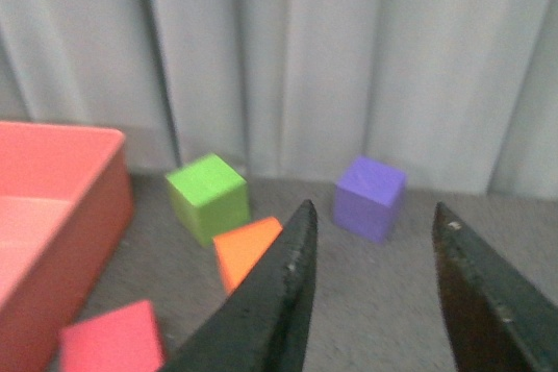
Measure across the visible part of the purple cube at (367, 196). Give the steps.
True span ≈ 8.3 cm
Edge pixels: (354, 232), (381, 163)
Span in pixels = √((381 - 354)² + (232 - 163)²) = 74 px
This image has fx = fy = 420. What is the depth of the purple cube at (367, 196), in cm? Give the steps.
Distance from the camera = focal length × true span / span in pixels = 420 × 8.3 / 74 = 47.1 cm
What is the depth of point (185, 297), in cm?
38.7
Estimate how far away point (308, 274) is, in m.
0.083
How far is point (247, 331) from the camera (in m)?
0.061
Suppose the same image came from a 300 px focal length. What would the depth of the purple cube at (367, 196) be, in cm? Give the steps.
Distance from the camera = focal length × true span / span in pixels = 300 × 8.3 / 74 = 33.6 cm
